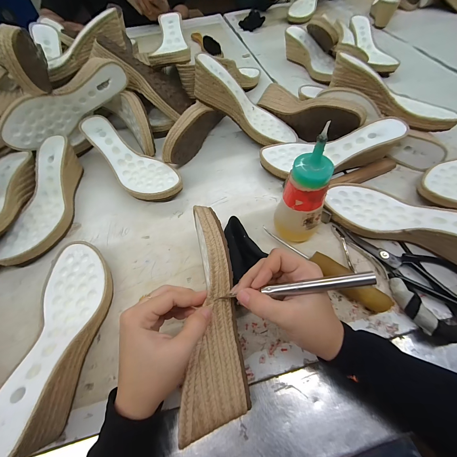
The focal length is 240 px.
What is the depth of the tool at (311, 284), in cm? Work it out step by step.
Opposite edges: (262, 292), (376, 277)
Physical size across the line of sight: about 11.3 cm
Size in the image = sqrt((376 - 262)^2 + (292 - 277)^2) = 115 px
Distance from the camera = focal length * physical size / size in the image = 240 * 11.3 / 115 = 23.6 cm
